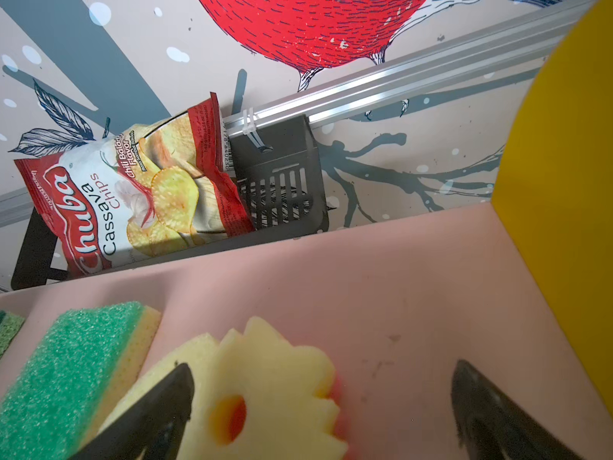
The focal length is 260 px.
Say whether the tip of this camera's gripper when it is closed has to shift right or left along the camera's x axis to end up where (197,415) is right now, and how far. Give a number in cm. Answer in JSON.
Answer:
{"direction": "left", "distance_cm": 4.6}

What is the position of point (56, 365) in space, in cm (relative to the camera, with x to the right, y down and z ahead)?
(-14.8, 7.5, 16.4)

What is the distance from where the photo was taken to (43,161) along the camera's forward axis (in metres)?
0.334

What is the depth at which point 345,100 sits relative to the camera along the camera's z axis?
291 mm

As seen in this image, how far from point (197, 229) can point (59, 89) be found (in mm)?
258

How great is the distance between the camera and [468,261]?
0.454ft

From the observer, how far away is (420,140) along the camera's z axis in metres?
0.377

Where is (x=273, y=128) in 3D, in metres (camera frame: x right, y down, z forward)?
(-0.038, -0.112, 0.306)

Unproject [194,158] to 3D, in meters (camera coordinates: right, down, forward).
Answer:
(-0.116, -0.070, 0.277)

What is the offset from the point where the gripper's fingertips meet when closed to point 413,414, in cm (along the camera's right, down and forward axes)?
(4.1, 2.4, 1.3)

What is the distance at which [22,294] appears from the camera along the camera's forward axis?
0.259 metres

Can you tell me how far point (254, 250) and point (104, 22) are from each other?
12.01 inches

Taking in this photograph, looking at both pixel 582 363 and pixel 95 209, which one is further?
pixel 95 209

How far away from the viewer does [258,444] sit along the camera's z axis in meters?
0.089

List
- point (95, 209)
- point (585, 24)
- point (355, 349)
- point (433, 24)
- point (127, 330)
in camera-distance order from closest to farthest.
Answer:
point (585, 24) → point (355, 349) → point (127, 330) → point (433, 24) → point (95, 209)

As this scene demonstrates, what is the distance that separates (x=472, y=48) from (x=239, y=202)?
0.307 metres

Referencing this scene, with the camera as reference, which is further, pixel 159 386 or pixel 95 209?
pixel 95 209

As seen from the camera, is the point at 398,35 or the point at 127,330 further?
the point at 398,35

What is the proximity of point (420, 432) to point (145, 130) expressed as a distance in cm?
32.5

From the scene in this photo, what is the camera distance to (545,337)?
0.108 m

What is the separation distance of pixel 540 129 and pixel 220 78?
1.097 ft

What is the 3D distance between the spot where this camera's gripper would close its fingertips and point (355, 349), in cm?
4.3

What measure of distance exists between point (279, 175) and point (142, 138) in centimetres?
15.0

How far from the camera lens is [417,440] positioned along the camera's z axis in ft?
0.338

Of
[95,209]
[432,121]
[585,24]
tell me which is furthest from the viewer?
[432,121]

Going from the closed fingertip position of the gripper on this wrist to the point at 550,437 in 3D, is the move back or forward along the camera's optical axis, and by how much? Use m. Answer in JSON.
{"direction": "back", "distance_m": 0.036}

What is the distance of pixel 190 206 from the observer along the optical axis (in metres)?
0.295
